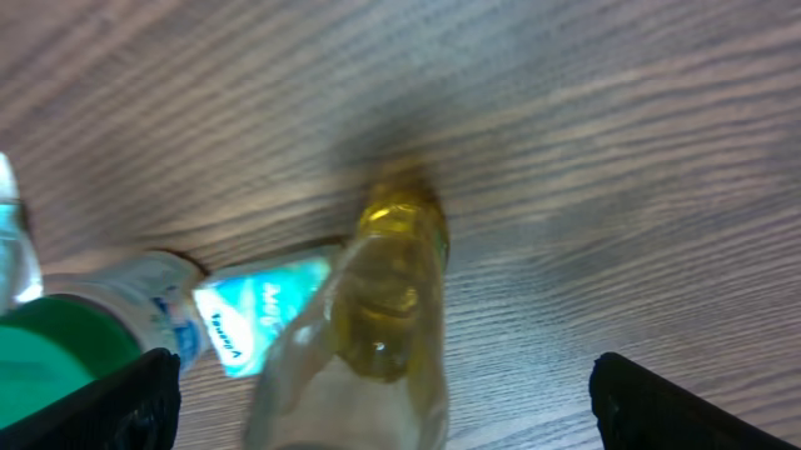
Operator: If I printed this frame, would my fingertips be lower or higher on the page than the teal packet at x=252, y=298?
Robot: lower
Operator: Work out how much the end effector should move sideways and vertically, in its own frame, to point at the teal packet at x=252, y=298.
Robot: 6.9 centimetres left, then 4.1 centimetres down
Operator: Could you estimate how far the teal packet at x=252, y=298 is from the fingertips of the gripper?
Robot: 11.8 centimetres
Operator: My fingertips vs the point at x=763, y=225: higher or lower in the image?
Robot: lower
